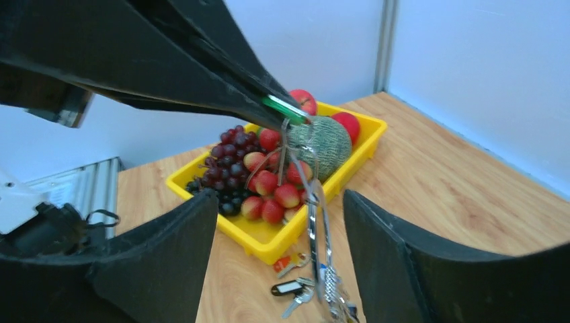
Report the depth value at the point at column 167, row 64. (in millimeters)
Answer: 80 millimeters
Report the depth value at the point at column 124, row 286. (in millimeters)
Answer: 61 millimeters
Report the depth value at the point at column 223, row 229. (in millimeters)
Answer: 463 millimeters
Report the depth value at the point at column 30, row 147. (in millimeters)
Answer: 584 millimeters
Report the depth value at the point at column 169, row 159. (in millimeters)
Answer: 648 millimeters
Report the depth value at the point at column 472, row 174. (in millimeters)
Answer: 527 millimeters
